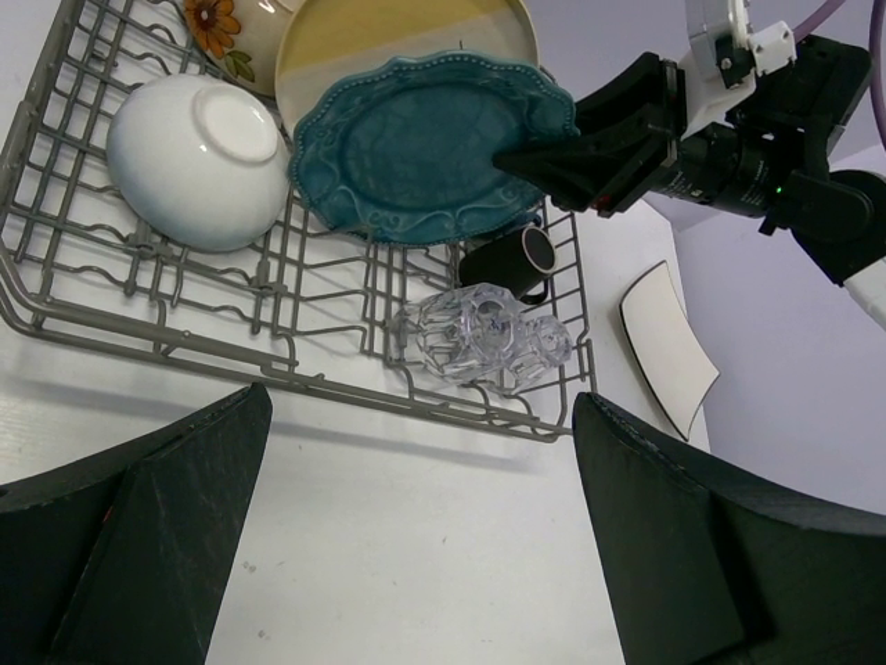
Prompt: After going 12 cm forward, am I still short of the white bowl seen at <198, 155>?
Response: yes

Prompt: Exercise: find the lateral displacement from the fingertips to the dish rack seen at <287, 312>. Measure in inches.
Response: left by 4.5 in

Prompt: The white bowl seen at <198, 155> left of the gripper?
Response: yes

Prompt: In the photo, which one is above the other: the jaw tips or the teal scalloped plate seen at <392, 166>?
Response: the teal scalloped plate seen at <392, 166>

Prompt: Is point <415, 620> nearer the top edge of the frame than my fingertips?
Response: no

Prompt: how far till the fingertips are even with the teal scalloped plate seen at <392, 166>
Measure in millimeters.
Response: 269 mm

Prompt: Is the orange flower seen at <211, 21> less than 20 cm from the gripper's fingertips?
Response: no

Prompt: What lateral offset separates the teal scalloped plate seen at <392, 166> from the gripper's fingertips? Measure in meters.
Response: left by 0.033 m

